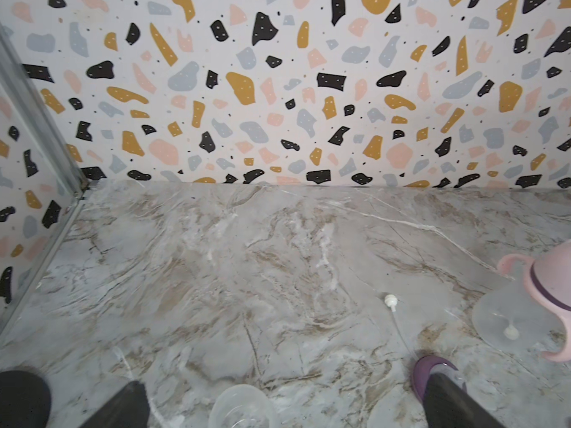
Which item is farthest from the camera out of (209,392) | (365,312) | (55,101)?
(55,101)

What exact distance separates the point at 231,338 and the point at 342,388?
16.2cm

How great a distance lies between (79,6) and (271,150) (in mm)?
362

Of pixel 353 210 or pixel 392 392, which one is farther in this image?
pixel 353 210

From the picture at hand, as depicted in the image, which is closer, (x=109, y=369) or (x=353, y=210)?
(x=109, y=369)

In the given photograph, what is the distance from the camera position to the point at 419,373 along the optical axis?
36.0cm

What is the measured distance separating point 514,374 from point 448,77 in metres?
0.46

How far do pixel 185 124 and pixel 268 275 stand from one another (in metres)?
0.32

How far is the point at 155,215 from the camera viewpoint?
1.785 feet

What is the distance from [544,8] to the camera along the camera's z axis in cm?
46.4

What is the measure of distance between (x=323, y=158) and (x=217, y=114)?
236 millimetres

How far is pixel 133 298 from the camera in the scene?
426 mm

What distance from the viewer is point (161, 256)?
1.583 ft

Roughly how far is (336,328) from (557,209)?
0.59 m

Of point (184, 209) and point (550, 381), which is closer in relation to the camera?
point (550, 381)

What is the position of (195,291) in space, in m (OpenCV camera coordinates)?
(-0.144, 0.117, 0.440)

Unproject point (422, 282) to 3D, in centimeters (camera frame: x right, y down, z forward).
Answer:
(23.4, 11.1, 48.1)

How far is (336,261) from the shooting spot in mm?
499

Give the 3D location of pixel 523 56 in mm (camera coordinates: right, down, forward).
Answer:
(408, -252, 509)

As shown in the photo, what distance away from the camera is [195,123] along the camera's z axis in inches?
21.95

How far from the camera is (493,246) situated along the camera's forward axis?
54.7 cm

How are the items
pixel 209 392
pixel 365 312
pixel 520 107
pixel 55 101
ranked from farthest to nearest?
pixel 520 107 > pixel 55 101 > pixel 365 312 > pixel 209 392

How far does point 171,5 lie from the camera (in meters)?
0.43
